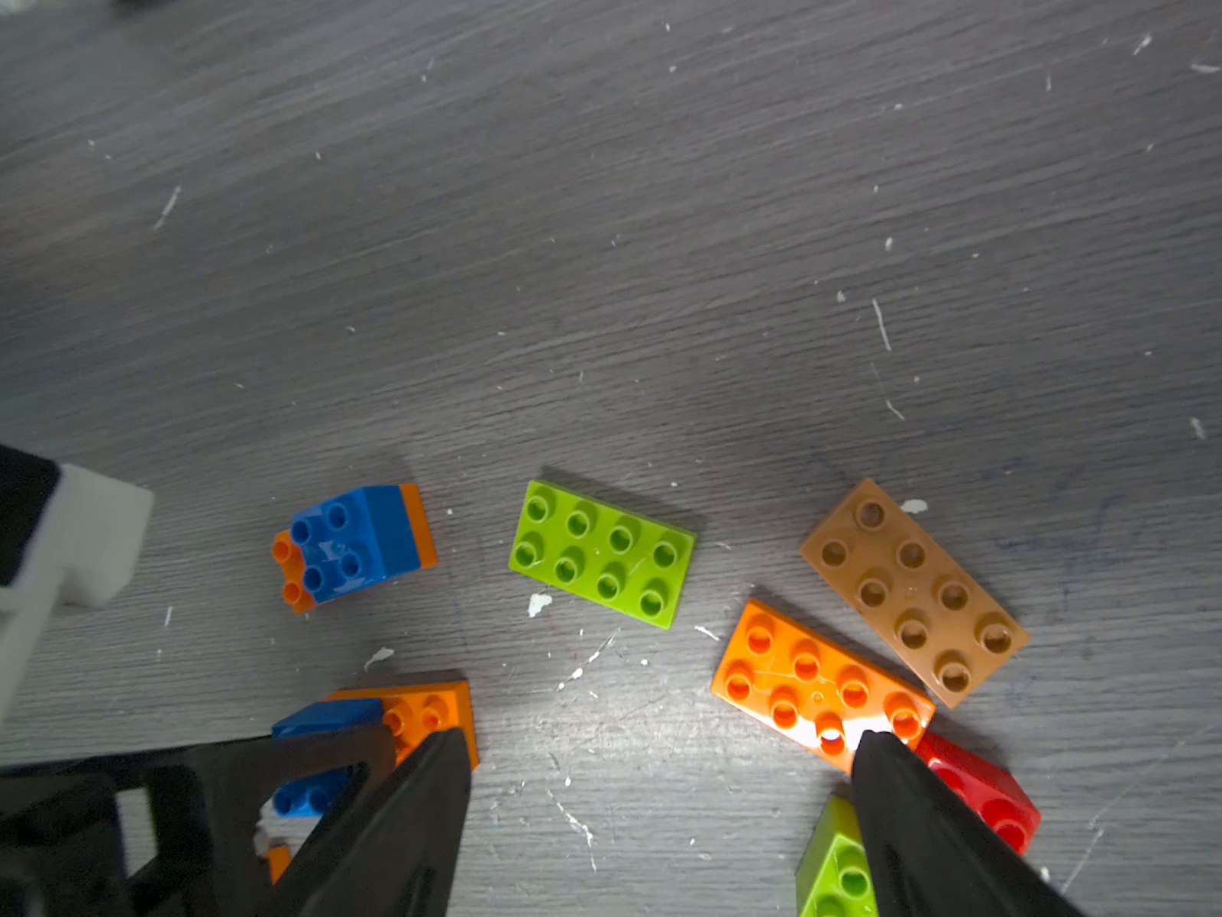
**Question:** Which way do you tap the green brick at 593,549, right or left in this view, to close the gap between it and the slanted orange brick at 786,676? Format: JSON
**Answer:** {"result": "right"}

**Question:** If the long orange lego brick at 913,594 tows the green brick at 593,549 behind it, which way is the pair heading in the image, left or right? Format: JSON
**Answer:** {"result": "right"}

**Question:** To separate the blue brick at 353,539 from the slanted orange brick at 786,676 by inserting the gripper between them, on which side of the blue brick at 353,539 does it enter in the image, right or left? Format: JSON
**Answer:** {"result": "right"}

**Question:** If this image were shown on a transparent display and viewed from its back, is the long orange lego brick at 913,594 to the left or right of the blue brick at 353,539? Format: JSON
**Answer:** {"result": "left"}

